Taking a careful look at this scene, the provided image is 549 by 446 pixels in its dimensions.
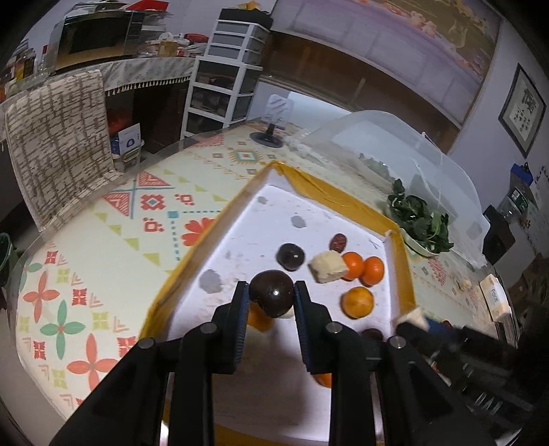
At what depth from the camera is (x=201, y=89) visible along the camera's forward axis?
1145 millimetres

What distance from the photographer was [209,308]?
0.164 m

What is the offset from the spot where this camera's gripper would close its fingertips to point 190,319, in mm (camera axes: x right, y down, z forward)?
(-66, 35, 21)

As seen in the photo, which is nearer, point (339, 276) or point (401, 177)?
point (339, 276)

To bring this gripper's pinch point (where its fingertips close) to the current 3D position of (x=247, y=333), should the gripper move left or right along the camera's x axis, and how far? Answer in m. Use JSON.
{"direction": "left", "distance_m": 0.021}

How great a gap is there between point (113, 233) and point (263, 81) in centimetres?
152.4

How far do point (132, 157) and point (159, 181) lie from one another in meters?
1.237

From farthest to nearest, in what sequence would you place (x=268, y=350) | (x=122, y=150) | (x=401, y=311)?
(x=122, y=150) > (x=401, y=311) > (x=268, y=350)

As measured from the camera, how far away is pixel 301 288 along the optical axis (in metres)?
0.108

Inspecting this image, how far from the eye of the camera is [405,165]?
510 mm

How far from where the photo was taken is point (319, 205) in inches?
12.57

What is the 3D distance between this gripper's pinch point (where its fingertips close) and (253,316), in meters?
0.049

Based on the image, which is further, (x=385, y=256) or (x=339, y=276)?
(x=385, y=256)

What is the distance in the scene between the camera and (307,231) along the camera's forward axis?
0.274 metres

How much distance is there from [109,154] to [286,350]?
34.72 inches

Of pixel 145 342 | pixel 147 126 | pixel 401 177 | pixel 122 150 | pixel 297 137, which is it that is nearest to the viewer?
pixel 145 342

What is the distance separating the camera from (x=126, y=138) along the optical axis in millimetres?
969

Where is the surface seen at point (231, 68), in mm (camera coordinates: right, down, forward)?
(-260, -1031, 1014)

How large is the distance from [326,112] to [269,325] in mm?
913

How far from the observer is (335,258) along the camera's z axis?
8.33 inches

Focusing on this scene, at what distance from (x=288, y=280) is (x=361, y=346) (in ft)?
0.202

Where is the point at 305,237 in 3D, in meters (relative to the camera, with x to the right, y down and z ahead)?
(0.041, 0.007, 0.264)

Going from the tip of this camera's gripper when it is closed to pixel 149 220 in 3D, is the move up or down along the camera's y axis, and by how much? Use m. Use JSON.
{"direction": "up", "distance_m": 0.048}

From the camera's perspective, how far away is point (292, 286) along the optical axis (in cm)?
11.8

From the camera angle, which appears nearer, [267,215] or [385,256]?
[267,215]

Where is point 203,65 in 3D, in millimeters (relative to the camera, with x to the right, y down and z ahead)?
(-459, -1122, 1028)

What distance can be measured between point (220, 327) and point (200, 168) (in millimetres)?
278
